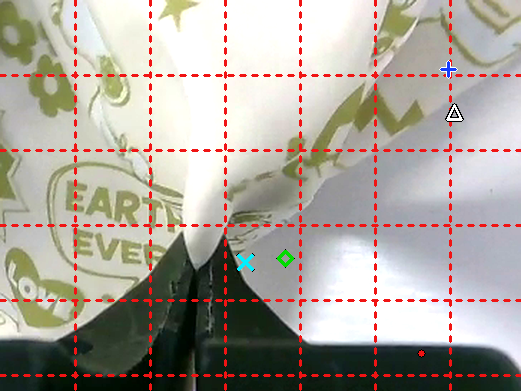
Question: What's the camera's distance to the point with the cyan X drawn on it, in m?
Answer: 0.171 metres.

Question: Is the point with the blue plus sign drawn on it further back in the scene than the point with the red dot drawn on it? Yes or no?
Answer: Yes.

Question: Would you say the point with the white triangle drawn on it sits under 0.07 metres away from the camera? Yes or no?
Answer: No.

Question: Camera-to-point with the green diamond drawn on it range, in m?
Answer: 0.162 metres.

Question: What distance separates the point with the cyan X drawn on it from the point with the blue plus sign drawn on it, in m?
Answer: 0.084 metres.

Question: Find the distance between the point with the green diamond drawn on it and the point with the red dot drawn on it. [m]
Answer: 0.128 metres.

